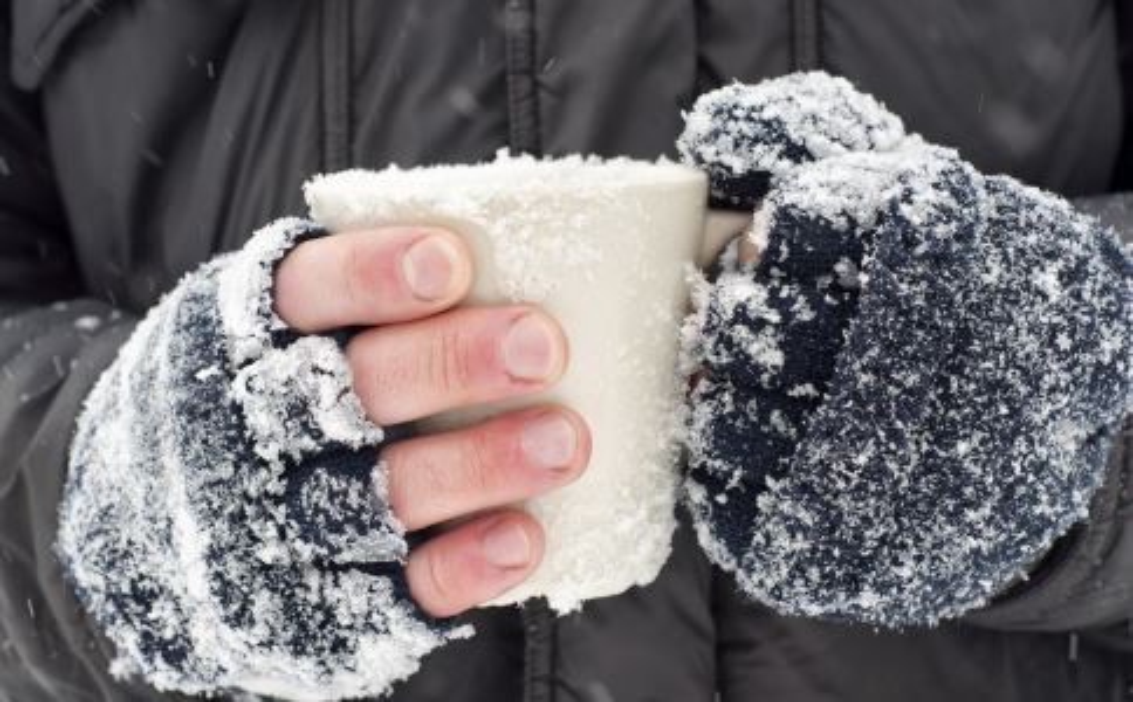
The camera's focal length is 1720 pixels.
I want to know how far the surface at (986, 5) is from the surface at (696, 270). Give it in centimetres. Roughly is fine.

16

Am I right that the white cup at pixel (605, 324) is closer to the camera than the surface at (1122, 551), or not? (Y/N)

Y

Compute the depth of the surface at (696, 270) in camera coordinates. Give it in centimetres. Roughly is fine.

38

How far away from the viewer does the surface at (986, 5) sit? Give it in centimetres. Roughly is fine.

49

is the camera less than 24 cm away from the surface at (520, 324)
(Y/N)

N

